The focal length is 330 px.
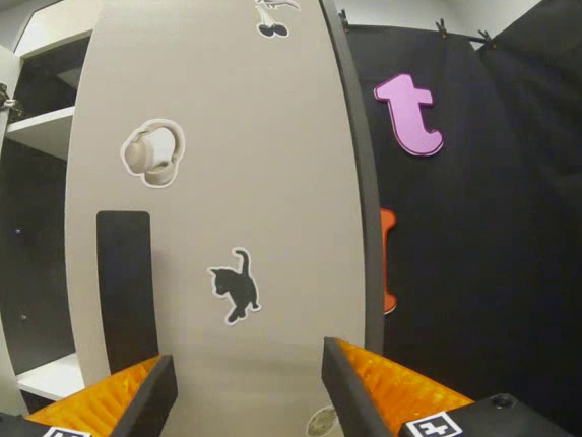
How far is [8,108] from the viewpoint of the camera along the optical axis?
36.0 centimetres

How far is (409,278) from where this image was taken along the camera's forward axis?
2.690 ft

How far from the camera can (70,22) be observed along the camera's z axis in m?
0.359

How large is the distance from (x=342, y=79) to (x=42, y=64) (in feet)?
1.800

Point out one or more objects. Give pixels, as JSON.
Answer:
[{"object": "dark handle", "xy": [124, 287]}, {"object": "cat sticker", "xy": [236, 287]}]

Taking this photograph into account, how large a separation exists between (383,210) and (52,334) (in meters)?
0.857

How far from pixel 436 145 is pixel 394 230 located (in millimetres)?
299

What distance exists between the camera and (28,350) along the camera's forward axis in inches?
16.39

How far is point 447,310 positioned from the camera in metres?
0.813

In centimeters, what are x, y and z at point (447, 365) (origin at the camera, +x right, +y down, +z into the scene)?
(48.9, 49.0, 80.4)

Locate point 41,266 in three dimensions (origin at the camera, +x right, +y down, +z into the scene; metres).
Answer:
(-0.486, 0.113, 0.494)

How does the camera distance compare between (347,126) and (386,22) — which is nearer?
(347,126)

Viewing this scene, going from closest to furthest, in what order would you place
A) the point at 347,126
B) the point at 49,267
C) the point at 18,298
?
the point at 347,126 < the point at 18,298 < the point at 49,267

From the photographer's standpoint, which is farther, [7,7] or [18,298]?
[7,7]

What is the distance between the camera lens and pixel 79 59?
43.5 cm

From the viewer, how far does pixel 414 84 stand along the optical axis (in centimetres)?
86.5

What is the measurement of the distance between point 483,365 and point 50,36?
142.6cm

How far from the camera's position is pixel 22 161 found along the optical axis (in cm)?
43.6
